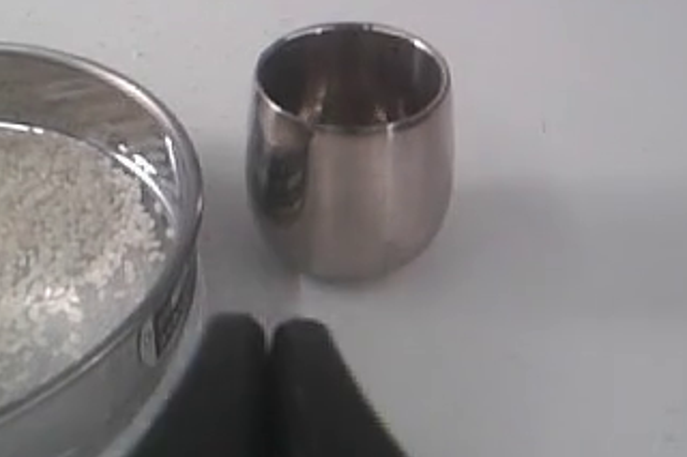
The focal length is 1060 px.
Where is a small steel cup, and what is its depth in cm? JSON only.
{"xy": [348, 142], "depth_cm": 34.1}
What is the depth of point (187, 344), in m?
0.359
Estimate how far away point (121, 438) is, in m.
0.329
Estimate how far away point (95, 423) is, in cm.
31.3
